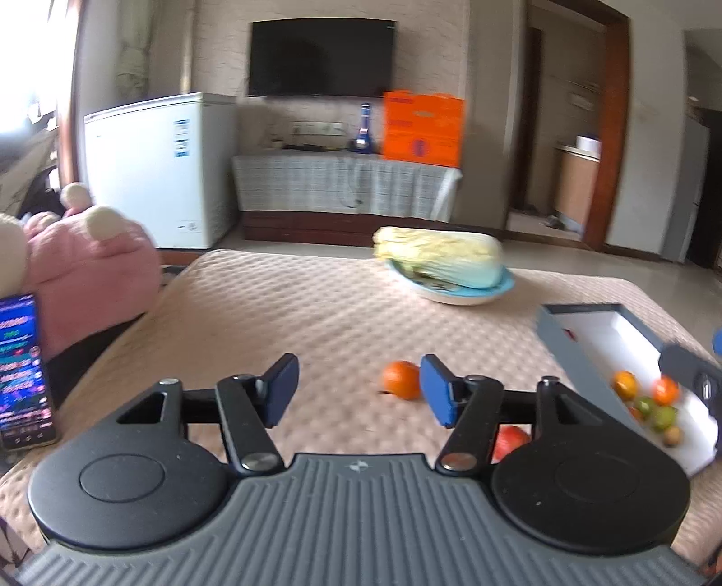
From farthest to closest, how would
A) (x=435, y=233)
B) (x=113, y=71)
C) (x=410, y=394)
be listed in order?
(x=113, y=71), (x=435, y=233), (x=410, y=394)

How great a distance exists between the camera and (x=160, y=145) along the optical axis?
1437 millimetres

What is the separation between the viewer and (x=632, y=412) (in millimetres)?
241

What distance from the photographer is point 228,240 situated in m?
1.911

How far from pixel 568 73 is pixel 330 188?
3.139 metres

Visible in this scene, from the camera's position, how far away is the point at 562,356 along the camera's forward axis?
1.154 ft

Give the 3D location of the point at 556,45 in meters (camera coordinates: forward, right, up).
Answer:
(2.488, 2.115, 2.562)

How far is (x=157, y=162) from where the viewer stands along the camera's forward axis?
4.855 ft

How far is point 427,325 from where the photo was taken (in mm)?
430

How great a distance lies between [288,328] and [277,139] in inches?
77.91

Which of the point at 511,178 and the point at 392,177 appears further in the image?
the point at 511,178

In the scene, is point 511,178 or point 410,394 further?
point 511,178

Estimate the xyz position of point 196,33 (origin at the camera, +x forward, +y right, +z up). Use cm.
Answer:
(165.6, -114.2, 174.0)

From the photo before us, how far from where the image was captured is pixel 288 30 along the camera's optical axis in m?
1.633

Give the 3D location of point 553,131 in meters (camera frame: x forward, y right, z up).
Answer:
(2.963, 2.103, 1.649)

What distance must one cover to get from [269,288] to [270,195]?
146.7 cm

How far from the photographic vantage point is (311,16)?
1.652 meters

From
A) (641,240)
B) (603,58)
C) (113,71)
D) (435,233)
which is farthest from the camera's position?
(603,58)

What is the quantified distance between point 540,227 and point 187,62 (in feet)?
10.401

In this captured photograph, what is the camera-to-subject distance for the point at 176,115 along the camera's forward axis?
136.9 cm

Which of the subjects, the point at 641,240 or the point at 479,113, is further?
the point at 641,240

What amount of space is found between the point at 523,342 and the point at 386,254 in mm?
252

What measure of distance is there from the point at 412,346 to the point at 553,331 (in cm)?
18.4
